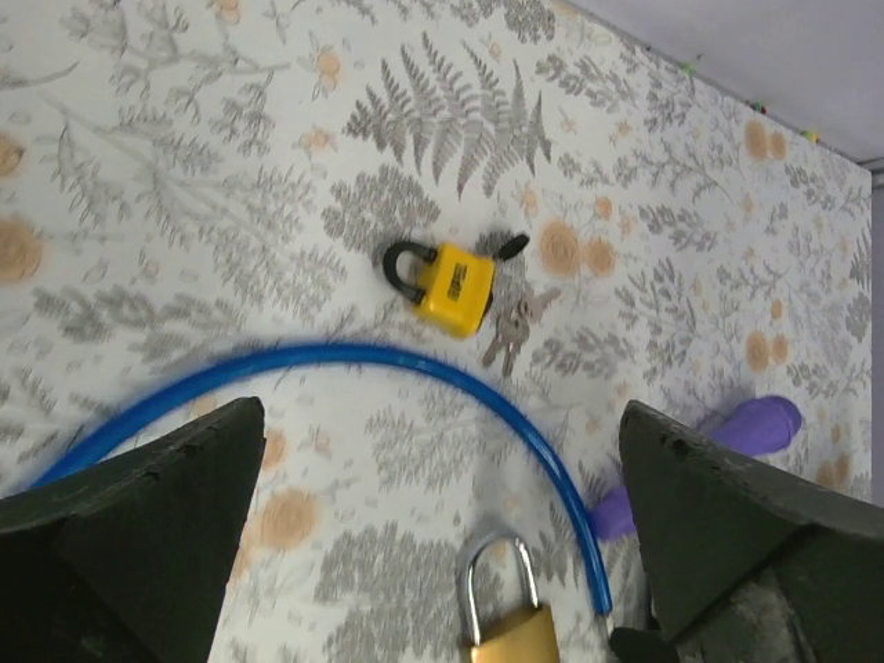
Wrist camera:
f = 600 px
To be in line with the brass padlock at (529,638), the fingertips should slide 0.06 m to the right.
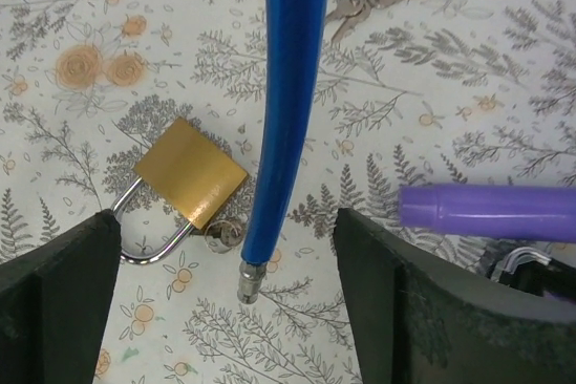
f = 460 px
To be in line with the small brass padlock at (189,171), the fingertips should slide 0.03 m to the left.
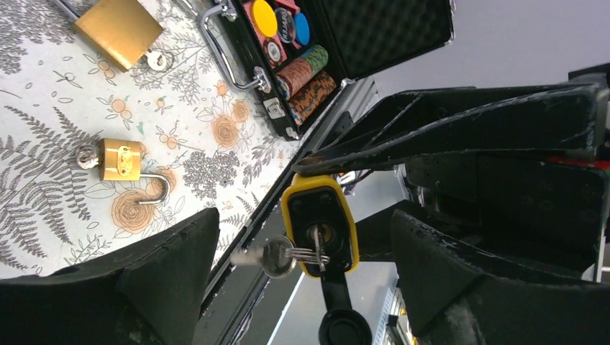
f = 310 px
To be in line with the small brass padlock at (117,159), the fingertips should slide 0.16 m to the left.
